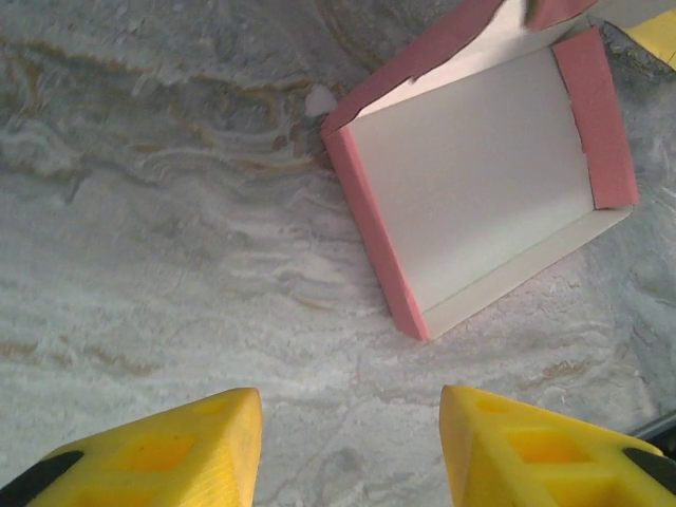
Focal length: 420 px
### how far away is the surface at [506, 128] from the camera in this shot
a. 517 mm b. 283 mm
b

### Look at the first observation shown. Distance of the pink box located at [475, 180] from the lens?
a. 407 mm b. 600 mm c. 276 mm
c

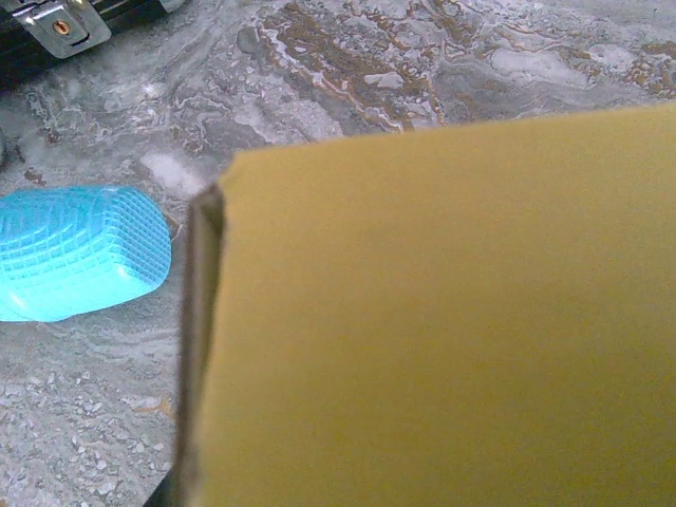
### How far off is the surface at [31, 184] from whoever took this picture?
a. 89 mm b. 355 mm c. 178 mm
c

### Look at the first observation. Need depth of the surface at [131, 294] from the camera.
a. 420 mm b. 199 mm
b

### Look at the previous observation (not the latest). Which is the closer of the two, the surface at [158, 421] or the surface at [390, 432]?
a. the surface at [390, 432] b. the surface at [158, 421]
b

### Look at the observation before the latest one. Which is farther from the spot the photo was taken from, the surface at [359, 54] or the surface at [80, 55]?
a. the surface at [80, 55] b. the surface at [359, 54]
b

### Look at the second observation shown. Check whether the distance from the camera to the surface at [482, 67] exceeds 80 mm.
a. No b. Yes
b

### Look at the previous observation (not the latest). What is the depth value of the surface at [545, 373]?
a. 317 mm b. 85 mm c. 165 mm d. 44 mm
a

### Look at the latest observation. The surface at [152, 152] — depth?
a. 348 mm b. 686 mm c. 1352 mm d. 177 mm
d

